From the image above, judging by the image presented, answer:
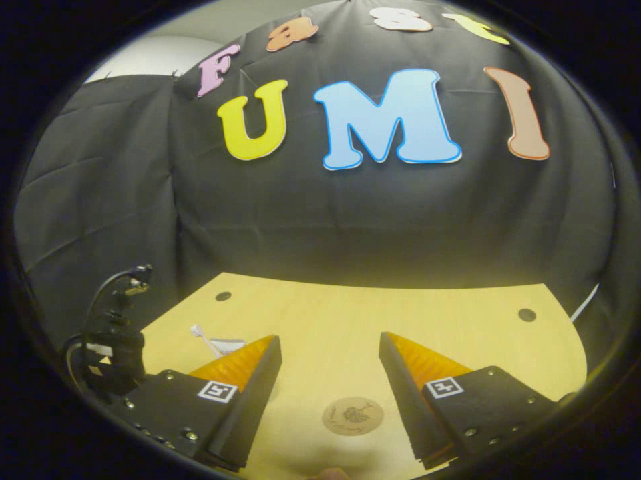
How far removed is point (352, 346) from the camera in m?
0.408

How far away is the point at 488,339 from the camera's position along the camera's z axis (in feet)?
1.043

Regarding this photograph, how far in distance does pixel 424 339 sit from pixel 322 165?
0.576 meters

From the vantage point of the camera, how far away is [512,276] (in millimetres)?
476

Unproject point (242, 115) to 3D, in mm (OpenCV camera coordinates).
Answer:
(-284, -512, 616)

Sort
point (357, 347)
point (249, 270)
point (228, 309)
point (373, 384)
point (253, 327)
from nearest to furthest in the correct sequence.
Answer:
1. point (373, 384)
2. point (357, 347)
3. point (253, 327)
4. point (228, 309)
5. point (249, 270)

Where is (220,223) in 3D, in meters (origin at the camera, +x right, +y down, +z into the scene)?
(-0.424, -0.080, 0.842)

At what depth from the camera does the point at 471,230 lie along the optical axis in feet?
1.616

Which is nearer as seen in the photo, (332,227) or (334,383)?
(334,383)

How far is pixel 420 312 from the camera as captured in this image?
471mm

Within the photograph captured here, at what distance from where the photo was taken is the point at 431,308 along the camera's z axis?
0.477 m

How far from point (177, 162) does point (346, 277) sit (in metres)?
1.005

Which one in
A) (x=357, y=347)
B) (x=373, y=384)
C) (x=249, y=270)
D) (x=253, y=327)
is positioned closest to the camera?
(x=373, y=384)

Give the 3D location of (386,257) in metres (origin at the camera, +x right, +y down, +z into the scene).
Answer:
(0.198, 0.060, 0.624)

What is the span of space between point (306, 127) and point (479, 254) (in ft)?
2.180

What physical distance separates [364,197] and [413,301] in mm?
353

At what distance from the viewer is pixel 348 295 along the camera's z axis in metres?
0.598

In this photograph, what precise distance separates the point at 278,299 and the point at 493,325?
604 millimetres

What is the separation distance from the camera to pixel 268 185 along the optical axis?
0.682m

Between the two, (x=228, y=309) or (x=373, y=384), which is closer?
(x=373, y=384)

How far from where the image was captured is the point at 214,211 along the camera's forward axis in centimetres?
83.1

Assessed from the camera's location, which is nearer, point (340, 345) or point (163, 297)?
point (340, 345)

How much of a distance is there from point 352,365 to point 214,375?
0.357 meters
